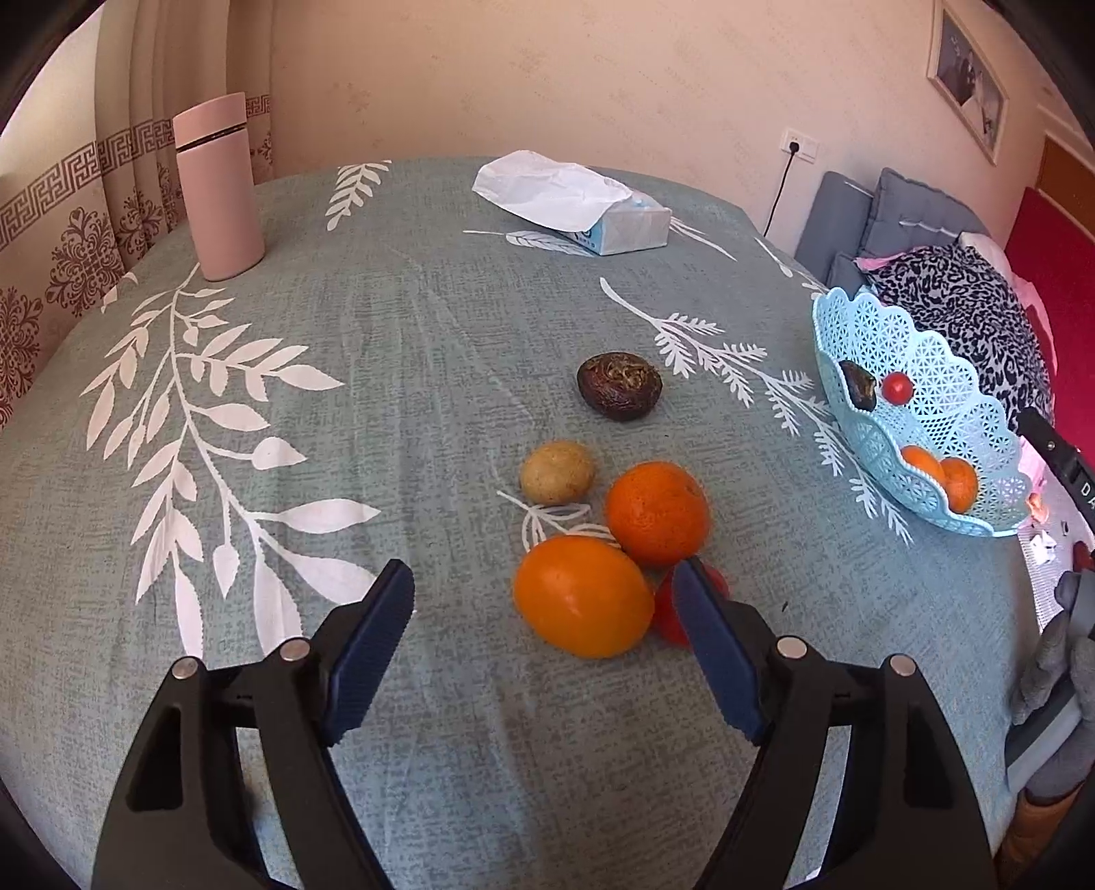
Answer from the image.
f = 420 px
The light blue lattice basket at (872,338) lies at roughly 25.5 cm from the camera.
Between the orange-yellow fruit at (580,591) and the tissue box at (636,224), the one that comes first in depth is the orange-yellow fruit.
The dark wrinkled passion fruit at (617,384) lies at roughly 19.1 cm from the camera.
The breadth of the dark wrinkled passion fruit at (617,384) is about 4.0 cm.
